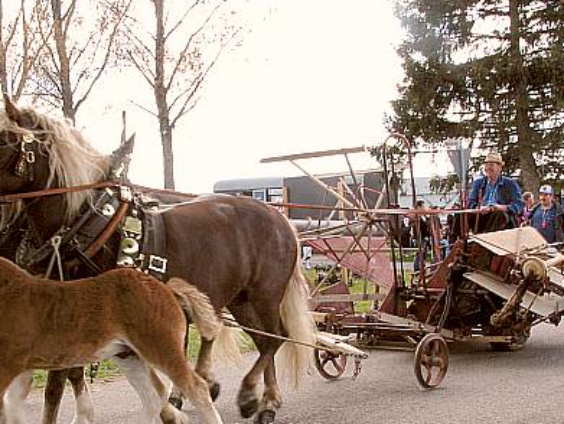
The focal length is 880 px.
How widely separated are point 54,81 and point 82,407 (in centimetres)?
1332

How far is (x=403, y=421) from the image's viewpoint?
20.5 feet

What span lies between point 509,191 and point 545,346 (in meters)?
1.81

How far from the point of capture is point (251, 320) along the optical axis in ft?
21.5

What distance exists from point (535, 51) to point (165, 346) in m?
22.5

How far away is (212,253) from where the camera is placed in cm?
594

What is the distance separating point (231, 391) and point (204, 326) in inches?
103

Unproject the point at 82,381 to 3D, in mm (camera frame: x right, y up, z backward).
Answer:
(-1275, -1085, -5573)

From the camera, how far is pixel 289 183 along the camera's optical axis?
77.3 feet

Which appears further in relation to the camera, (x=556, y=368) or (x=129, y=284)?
(x=556, y=368)

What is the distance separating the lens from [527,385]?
757 centimetres

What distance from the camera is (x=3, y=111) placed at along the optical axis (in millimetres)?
5173

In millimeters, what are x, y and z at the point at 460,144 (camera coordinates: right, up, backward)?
(5162, 1932, -25639)

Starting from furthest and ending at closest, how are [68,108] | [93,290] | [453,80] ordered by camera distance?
1. [453,80]
2. [68,108]
3. [93,290]

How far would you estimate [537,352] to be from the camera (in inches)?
375

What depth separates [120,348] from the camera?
485 centimetres

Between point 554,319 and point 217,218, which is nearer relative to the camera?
point 217,218

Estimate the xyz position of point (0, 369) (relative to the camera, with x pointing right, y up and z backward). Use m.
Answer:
(-1.43, -0.81, -4.43)

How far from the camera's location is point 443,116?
25.8 m

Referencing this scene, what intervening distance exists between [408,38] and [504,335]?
60.7 ft

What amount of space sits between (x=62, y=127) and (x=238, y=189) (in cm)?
2493

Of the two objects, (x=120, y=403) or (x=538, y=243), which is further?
(x=538, y=243)

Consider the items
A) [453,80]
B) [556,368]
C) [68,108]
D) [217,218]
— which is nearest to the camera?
[217,218]
